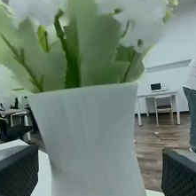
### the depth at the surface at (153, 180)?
~1.28 meters

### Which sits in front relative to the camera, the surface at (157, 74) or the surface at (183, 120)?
the surface at (183, 120)

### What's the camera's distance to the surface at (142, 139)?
~2.42 meters

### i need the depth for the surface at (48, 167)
~0.41 meters

